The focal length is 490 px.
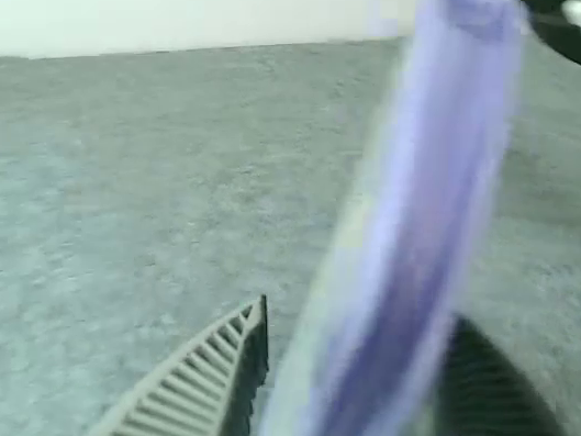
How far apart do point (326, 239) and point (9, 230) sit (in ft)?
0.689

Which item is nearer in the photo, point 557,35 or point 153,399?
point 153,399

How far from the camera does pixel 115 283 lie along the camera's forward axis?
31.2cm

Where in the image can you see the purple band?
(420,242)

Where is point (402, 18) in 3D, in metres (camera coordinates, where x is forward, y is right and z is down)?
(0.532, 0.120, -0.213)

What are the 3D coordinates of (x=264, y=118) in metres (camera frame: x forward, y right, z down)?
(0.430, -0.023, -0.086)

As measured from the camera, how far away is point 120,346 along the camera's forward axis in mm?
285

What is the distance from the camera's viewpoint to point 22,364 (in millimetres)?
274

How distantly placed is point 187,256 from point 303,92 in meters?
0.207

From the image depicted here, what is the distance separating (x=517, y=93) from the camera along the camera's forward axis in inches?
19.03

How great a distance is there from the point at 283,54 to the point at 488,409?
456 mm

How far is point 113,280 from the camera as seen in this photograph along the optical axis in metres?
0.313

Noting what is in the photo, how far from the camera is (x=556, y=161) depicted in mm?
422

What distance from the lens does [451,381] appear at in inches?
3.81

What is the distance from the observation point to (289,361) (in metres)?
0.286

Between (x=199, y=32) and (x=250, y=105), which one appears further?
(x=199, y=32)

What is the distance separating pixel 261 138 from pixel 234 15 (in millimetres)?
147

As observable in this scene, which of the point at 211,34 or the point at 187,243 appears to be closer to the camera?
the point at 187,243
